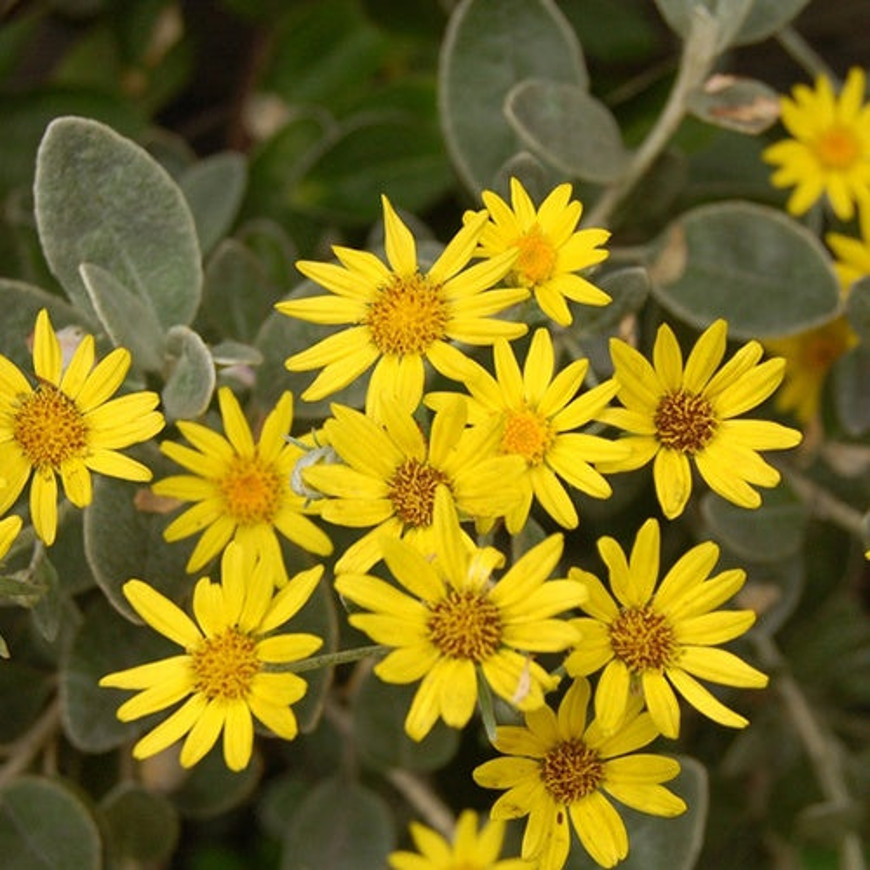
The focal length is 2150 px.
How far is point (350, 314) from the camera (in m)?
0.254
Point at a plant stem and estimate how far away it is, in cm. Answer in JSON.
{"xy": [667, 119], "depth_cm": 30.2}
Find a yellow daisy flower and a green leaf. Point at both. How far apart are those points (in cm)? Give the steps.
Yellow daisy flower: pixel (463, 622), depth ~ 23.2 cm
Green leaf: pixel (115, 218), depth ~ 27.9 cm
Difference in the image plane ~ 6.6 cm
Depth difference = 27.9 - 23.2 = 4.7 cm
Straight-line distance = sqrt(difference in the image plane**2 + depth difference**2) = sqrt(6.6**2 + 4.7**2) = 8.1 cm
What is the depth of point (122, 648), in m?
0.279
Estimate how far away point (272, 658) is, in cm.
24.1
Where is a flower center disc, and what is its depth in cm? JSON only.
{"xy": [49, 428], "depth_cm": 24.8}
